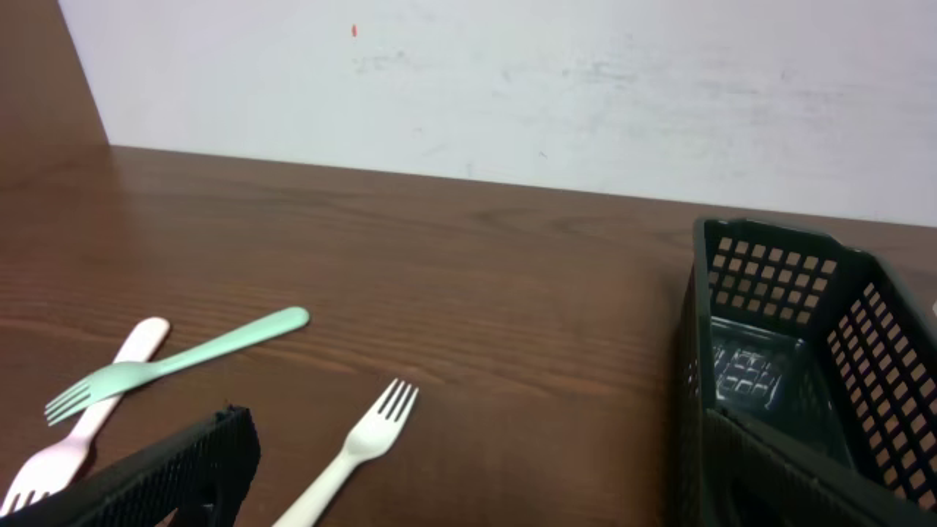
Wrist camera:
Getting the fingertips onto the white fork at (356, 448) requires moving 6.5 cm left, 14.2 cm down and 12.6 cm forward.
